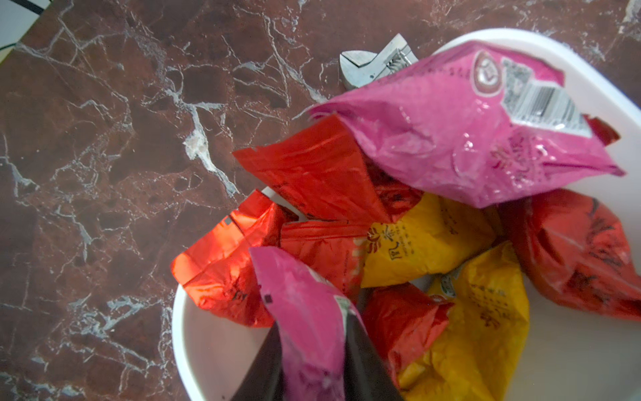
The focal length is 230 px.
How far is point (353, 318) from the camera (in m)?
0.085
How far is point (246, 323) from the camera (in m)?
0.116
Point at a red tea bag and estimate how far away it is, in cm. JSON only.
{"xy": [212, 269], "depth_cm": 10.3}
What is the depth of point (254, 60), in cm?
20.1
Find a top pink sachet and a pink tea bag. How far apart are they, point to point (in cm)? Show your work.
Top pink sachet: pixel (472, 126), depth ≈ 8.0 cm
Pink tea bag: pixel (310, 309), depth ≈ 7.6 cm
Gap in the image plane ≈ 8.3 cm
Depth gap = 8.0 - 7.6 = 0.4 cm
Distance = sqrt(gap in the image plane^2 + depth gap^2) = sqrt(8.3^2 + 0.4^2) = 8.3 cm
